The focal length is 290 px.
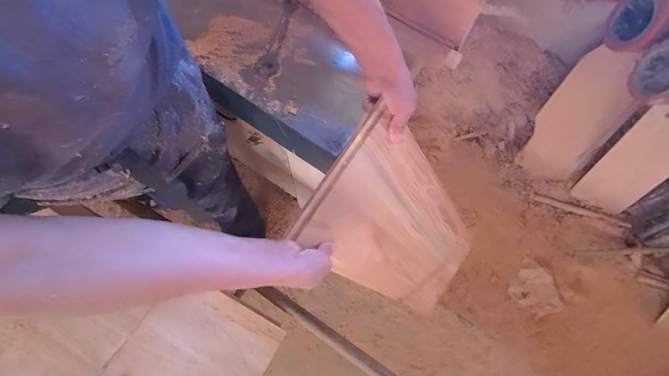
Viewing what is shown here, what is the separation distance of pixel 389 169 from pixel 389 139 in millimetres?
62

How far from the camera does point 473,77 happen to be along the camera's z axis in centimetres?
140.0

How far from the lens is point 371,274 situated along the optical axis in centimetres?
61.1

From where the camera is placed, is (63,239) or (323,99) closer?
(63,239)

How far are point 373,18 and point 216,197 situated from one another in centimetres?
54.1

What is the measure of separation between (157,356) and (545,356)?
128.5cm

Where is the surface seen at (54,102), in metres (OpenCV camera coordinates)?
(-0.189, -0.057, 0.193)

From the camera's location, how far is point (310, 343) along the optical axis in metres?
1.102

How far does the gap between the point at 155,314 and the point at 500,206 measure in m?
1.385

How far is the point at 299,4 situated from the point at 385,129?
15.91 inches

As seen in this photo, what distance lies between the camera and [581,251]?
122.2 cm

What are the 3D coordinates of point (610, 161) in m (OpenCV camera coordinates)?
(1.205, -0.114, 1.252)

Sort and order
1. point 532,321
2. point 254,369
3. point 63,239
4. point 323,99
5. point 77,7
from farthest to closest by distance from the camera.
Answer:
point 532,321
point 254,369
point 323,99
point 63,239
point 77,7

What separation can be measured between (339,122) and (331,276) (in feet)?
2.720

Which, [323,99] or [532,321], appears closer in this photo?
[323,99]

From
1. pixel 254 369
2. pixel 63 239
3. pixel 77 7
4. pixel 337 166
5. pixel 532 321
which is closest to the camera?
pixel 77 7

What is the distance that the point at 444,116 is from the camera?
141.2cm

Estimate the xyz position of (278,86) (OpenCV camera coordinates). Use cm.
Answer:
(-11.0, -19.9, 56.4)

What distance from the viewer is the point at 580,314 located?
112.9 cm

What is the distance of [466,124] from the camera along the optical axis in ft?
4.779

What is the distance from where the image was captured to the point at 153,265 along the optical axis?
28.3cm

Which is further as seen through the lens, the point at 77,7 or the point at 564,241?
the point at 564,241

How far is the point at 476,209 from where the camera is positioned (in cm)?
130.5
